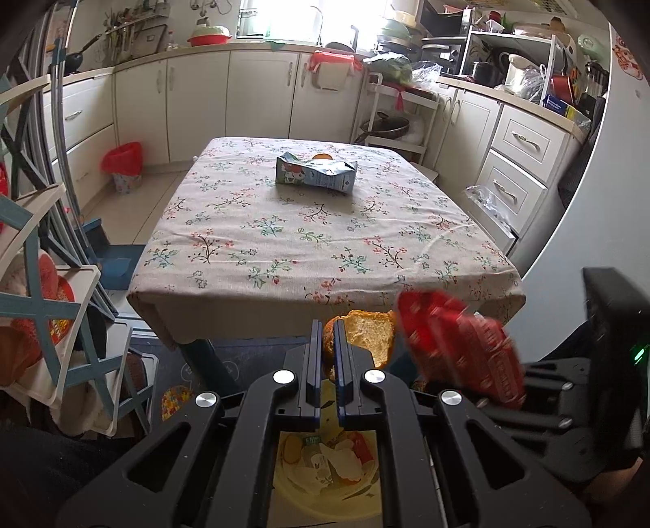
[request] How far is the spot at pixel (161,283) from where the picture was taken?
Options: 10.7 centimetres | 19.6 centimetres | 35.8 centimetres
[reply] 19.6 centimetres
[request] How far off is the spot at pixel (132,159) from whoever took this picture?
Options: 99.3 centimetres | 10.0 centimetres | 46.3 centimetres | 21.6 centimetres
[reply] 99.3 centimetres
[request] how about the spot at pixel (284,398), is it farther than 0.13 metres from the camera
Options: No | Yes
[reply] No
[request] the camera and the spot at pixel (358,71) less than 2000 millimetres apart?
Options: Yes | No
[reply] Yes
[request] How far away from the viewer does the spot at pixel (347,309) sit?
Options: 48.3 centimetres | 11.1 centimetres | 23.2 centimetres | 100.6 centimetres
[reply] 23.2 centimetres
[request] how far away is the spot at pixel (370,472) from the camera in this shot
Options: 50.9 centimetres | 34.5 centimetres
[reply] 34.5 centimetres
